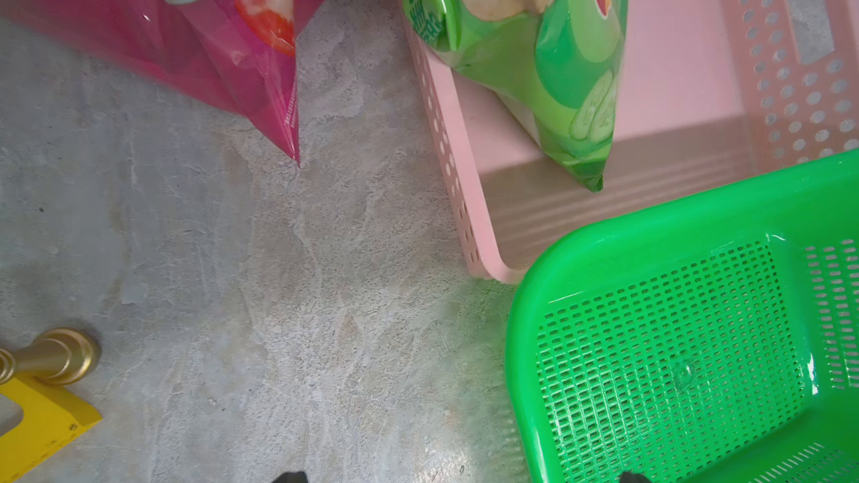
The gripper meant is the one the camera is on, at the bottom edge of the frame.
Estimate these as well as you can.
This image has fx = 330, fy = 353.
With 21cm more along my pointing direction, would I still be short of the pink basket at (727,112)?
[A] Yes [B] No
[A]
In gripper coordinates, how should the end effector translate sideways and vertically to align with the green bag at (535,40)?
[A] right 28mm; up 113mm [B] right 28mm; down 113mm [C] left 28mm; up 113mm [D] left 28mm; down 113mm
[A]
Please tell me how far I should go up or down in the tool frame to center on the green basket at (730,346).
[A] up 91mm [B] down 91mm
[B]
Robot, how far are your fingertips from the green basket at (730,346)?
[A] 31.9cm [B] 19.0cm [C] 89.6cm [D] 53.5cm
[A]
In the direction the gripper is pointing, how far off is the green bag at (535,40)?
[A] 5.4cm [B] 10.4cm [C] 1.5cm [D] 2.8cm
[B]
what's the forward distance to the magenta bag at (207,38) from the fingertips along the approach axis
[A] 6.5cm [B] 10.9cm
[B]
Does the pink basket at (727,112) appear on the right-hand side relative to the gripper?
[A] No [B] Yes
[B]
